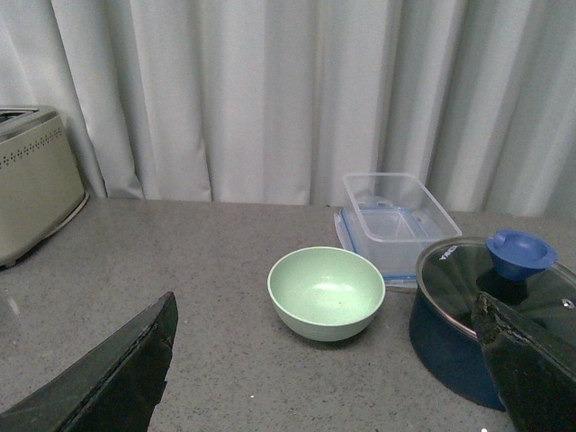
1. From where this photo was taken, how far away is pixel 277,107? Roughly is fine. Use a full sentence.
Along the camera's viewing axis, pixel 277,107 is 60 cm out.
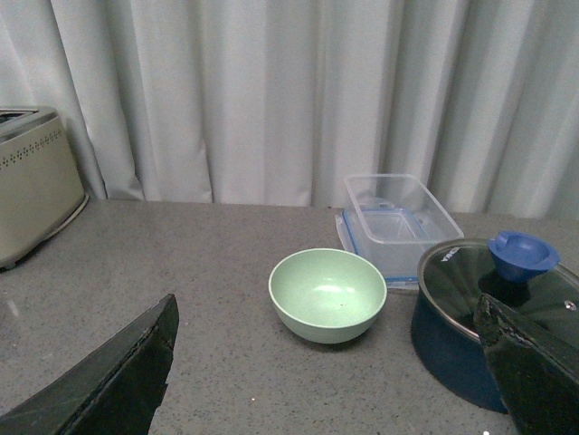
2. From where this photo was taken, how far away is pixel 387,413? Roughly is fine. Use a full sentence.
Along the camera's viewing axis, pixel 387,413 is 34 cm out.
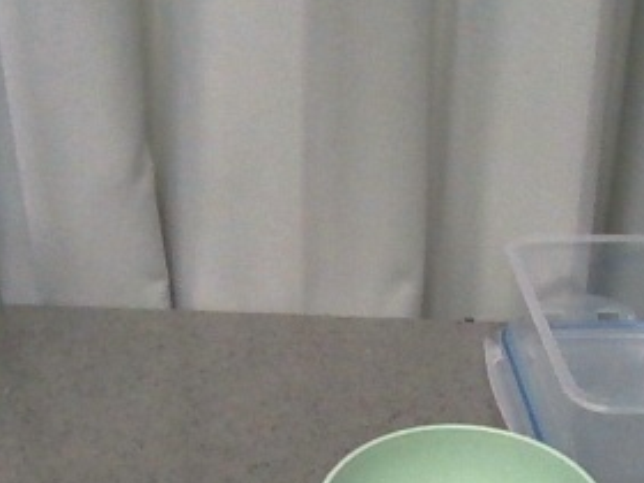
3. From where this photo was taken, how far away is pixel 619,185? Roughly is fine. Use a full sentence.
Along the camera's viewing axis, pixel 619,185 is 67 cm out.
